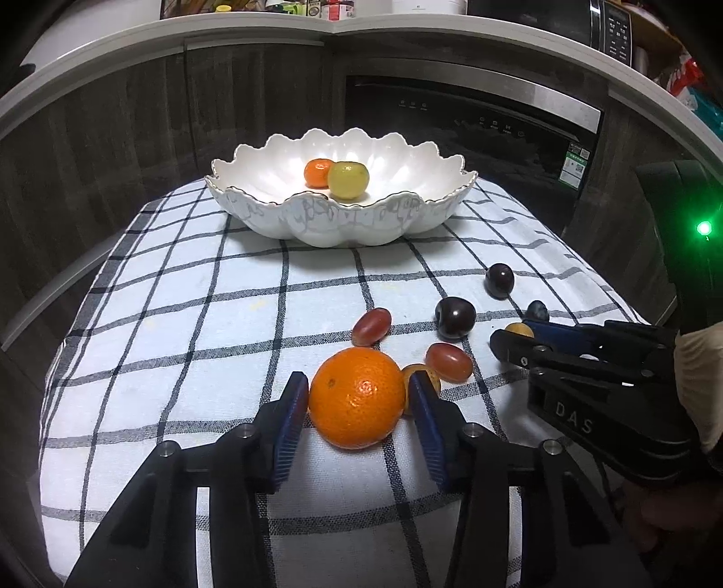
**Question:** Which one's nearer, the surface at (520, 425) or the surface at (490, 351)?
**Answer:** The surface at (520, 425), it seems.

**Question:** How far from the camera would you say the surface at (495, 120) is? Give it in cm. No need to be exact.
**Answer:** It's 40 cm away.

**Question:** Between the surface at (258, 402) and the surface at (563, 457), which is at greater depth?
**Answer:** the surface at (258, 402)

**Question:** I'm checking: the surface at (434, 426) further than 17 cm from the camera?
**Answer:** No.

